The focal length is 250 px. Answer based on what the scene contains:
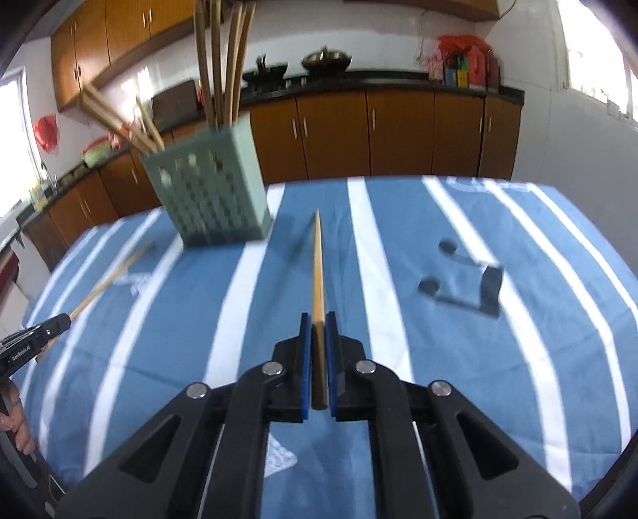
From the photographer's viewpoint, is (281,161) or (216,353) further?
(281,161)

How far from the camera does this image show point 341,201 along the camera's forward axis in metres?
0.342

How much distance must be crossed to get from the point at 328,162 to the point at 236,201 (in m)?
1.207

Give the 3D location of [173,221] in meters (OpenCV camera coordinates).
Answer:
(-0.190, -0.050, 0.278)

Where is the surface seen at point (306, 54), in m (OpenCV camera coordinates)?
(-0.082, -1.456, 1.286)

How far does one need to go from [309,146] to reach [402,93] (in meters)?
0.621

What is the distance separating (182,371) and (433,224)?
0.315 meters

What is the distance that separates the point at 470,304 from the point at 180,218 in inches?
13.30

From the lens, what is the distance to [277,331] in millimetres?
195

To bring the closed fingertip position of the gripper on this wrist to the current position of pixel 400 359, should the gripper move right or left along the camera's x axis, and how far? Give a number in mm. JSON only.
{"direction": "right", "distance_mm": 59}

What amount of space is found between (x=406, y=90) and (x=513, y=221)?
3.893 ft

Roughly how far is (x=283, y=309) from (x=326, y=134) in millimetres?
1259

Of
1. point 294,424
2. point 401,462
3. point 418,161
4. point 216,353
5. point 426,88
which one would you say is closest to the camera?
point 401,462

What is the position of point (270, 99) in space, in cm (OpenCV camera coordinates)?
(-25.1, -84.9, 107.6)

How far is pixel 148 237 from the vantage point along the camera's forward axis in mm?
349

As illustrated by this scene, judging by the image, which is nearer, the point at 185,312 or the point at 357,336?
the point at 357,336

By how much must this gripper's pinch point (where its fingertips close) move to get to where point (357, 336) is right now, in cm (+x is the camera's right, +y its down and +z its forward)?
(3.0, 2.3, 5.3)

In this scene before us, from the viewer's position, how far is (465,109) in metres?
1.080

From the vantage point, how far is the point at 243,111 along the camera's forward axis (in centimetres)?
110.6

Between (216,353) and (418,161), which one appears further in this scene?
(418,161)

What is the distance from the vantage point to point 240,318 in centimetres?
20.9

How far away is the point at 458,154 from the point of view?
1.287m

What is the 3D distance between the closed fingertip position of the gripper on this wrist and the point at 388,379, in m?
0.066

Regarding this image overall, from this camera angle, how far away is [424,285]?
211mm

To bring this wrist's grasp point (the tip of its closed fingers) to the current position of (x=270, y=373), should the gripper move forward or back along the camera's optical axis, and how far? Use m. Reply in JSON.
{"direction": "back", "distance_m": 0.058}

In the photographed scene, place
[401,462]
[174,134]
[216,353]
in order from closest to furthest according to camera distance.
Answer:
[401,462] < [216,353] < [174,134]

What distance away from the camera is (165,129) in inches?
43.51
